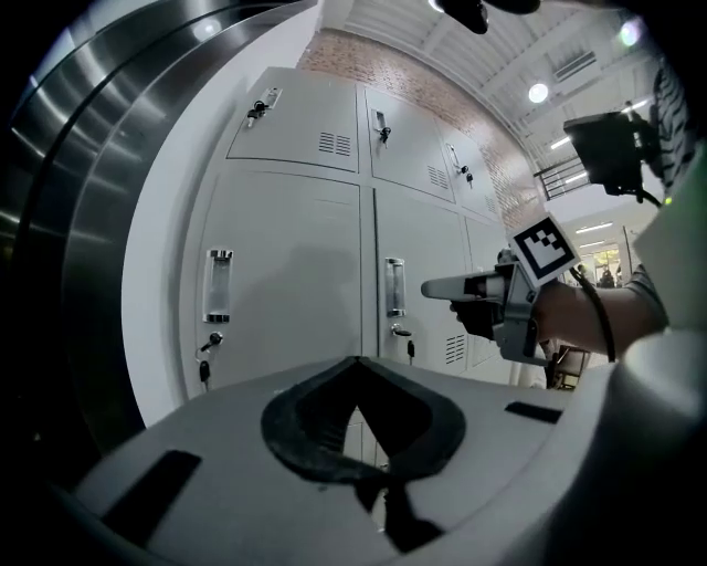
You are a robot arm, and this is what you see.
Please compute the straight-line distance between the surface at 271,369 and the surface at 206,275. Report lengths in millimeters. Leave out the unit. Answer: 169
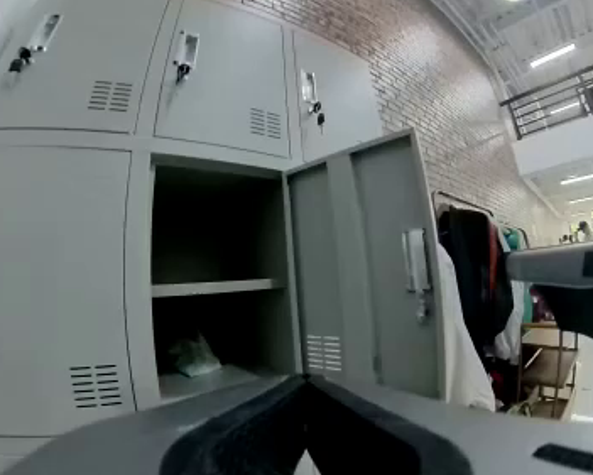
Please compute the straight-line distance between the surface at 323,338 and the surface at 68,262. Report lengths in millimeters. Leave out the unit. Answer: 414
